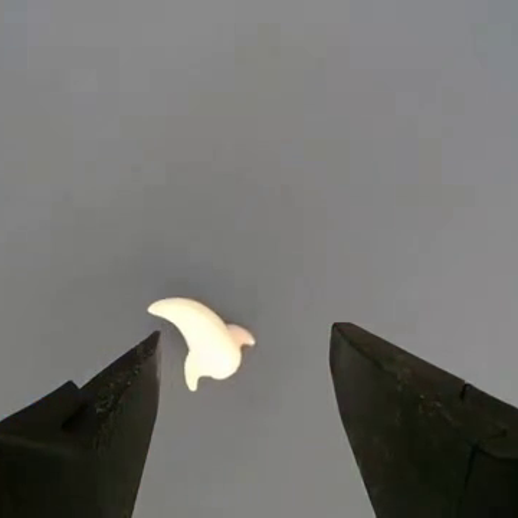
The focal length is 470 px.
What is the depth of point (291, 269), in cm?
15.7
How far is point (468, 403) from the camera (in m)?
0.066
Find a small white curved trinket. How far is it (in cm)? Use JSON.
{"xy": [200, 341], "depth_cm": 14.3}
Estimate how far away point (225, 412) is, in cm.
16.0
